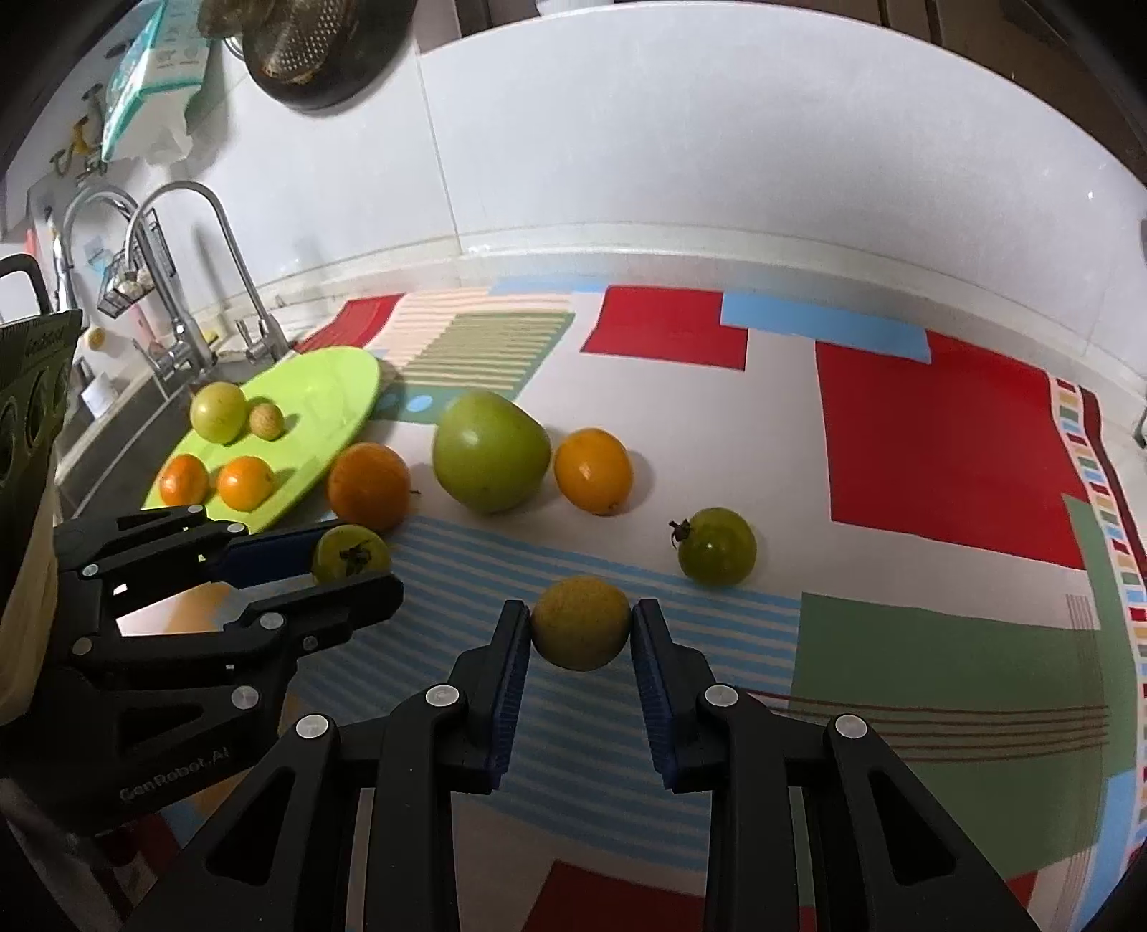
which direction in depth does the lime green plate @ (324, 393) travel to get to the big green tomato @ (492, 451): farther from the camera or closer to it? closer
Direction check: does moving the big green tomato @ (492, 451) to the curved faucet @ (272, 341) mean going left or right in the image? left
What is the depth of the curved faucet relative to the big green tomato @ (492, 451), as seen from the camera: farther or closer? farther
